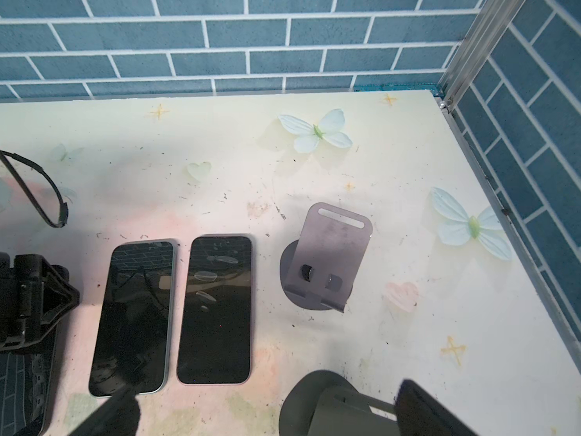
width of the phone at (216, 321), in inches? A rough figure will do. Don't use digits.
Three inches.
